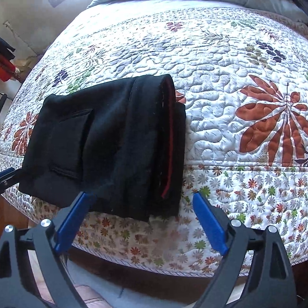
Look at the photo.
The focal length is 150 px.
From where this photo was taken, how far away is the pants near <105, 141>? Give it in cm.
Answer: around 16 cm
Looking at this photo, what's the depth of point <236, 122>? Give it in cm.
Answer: around 18 cm
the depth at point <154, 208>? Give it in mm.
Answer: around 158 mm
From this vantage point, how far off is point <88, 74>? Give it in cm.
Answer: around 30 cm
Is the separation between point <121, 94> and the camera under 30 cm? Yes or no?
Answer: yes
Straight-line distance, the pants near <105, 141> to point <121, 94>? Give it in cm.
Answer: around 6 cm
